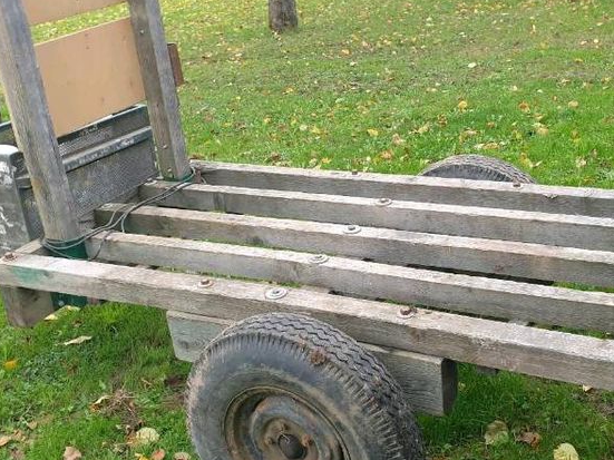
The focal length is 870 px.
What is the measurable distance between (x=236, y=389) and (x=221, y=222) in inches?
48.1

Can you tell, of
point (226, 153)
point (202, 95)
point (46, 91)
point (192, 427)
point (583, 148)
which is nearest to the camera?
point (192, 427)

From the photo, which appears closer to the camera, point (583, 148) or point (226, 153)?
point (583, 148)

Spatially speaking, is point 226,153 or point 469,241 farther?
point 226,153

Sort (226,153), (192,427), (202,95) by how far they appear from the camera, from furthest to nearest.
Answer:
(202,95), (226,153), (192,427)

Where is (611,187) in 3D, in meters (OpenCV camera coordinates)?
(2.04, -0.28, 5.75)

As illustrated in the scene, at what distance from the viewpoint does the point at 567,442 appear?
11.2ft

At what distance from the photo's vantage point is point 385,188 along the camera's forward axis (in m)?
4.15

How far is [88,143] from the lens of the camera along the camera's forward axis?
4353mm

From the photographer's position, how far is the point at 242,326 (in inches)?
113

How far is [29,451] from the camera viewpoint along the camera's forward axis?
3.89m

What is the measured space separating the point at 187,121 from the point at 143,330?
4.43 meters

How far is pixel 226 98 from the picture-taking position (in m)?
9.69

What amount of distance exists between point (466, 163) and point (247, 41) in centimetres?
932

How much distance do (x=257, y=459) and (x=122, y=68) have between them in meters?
2.12

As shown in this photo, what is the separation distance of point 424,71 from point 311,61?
1.83 meters

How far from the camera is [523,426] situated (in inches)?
140

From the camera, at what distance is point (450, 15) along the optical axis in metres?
13.3

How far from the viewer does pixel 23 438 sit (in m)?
4.02

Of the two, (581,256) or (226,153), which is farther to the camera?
(226,153)

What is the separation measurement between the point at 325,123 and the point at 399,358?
5.54 meters

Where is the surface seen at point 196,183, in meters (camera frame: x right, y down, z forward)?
(-0.58, -0.25, 4.56)

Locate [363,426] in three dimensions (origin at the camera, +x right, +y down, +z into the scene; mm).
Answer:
(176, 604, 2666)
